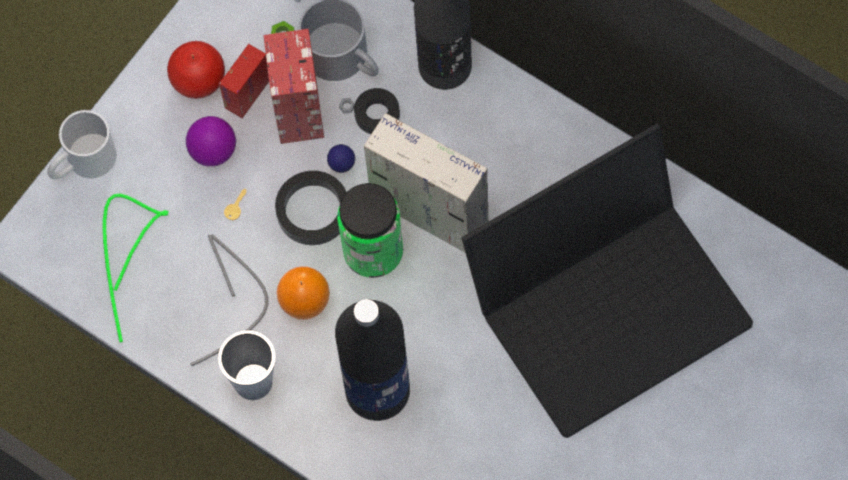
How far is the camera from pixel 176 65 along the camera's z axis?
3.980 meters

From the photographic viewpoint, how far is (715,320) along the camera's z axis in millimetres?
3878

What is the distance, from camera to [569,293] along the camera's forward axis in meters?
3.899

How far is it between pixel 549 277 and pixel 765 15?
1.328 metres

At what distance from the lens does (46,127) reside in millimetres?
5040

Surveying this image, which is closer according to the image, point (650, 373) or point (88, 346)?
point (650, 373)

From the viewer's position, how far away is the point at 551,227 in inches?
150.42

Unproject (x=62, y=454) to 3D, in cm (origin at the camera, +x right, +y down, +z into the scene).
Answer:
(-60.7, 36.0, 481.9)

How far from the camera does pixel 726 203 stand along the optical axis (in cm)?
395.3

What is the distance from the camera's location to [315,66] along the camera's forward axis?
401.1 centimetres

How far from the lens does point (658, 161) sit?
384.3 centimetres

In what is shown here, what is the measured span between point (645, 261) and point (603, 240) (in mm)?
64

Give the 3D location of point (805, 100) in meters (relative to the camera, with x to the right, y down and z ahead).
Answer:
(0.504, -0.184, 3.791)

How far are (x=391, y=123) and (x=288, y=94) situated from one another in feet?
0.510

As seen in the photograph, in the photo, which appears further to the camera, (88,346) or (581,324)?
(88,346)

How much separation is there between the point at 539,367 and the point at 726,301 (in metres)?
0.271

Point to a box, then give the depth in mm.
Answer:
[293, 86], 3858 mm

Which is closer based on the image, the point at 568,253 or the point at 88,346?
the point at 568,253
